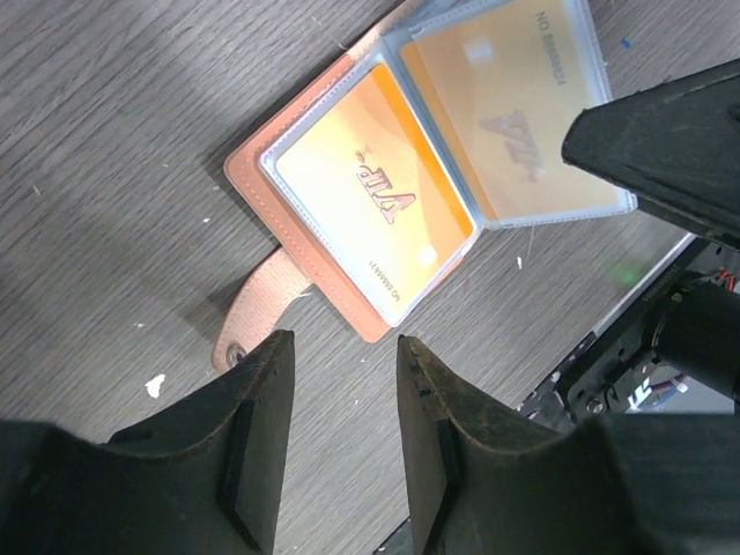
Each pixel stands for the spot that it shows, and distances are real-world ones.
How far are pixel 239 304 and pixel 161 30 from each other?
92 millimetres

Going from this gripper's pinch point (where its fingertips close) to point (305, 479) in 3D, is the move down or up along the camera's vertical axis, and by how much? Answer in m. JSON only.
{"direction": "down", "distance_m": 0.083}

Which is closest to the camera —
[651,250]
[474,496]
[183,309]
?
[474,496]

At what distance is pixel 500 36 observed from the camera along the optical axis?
0.154 metres

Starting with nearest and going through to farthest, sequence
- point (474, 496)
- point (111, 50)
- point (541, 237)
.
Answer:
point (474, 496), point (111, 50), point (541, 237)

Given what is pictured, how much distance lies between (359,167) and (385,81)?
0.031 m

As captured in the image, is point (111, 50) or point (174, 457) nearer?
point (174, 457)

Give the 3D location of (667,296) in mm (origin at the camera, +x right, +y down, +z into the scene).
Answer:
(197, 13, 336)

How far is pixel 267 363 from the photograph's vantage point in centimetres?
11.4

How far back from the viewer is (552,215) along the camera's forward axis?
0.200 m

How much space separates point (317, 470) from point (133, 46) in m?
0.201

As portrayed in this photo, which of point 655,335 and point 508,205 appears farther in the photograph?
point 655,335

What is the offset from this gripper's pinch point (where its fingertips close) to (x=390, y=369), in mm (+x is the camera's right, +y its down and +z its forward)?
(18, 27, 98)

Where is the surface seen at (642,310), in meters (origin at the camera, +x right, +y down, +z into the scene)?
(0.179, 0.022, 0.333)

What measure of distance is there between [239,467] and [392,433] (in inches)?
7.94

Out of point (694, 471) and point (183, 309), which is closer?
point (694, 471)

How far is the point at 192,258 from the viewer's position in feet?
0.575

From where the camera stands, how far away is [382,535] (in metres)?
0.301

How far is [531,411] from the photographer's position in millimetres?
329

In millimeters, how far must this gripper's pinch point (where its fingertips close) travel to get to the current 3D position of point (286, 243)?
53

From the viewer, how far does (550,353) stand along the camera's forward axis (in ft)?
1.030

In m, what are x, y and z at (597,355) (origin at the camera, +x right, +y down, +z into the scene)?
(0.147, 0.051, 0.328)

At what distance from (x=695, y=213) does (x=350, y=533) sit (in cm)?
24.8

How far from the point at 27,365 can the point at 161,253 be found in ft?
0.188

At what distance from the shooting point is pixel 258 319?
18.9cm

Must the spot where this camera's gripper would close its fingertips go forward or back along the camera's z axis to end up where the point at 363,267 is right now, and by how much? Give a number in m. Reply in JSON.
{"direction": "forward", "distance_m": 0.050}

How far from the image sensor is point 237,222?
0.585 ft
